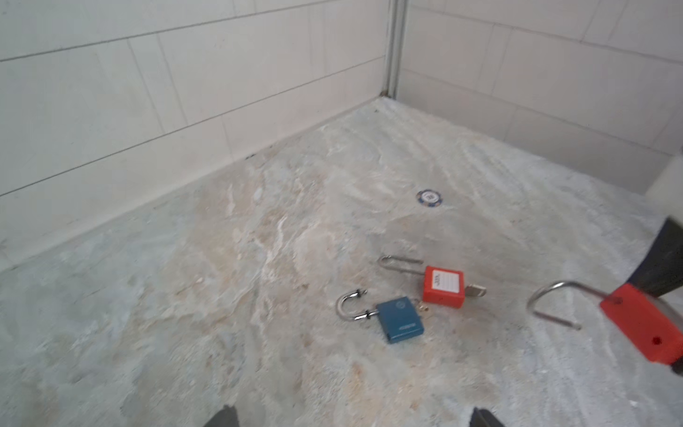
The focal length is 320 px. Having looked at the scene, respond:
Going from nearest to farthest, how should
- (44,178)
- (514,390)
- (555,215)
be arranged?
(514,390)
(44,178)
(555,215)

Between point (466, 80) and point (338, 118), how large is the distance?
0.301 metres

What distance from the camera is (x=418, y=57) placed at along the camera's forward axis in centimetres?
78.9

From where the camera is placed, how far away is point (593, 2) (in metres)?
0.538

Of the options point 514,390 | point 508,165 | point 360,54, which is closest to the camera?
point 514,390

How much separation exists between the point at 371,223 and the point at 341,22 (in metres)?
0.427

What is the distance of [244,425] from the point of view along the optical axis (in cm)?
27.0

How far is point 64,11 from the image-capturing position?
38.3 centimetres

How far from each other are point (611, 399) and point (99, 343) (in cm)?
52.1

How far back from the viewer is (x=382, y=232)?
45.4 cm

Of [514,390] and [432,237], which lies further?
[432,237]

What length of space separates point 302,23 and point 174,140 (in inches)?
11.88

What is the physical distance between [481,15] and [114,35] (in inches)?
24.90

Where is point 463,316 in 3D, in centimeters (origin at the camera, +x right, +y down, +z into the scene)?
(14.3, 11.4, 35.2)

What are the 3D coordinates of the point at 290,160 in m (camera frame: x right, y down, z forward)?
(-0.094, -0.087, 0.593)

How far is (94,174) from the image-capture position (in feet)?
1.506

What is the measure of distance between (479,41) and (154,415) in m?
0.790

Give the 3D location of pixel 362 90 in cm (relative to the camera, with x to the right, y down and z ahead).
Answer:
(5.4, -27.9, 80.3)

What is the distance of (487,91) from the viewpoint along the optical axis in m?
0.708

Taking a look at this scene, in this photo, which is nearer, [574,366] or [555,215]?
[574,366]

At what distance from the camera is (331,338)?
1.090 ft

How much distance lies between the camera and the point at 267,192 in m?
0.520
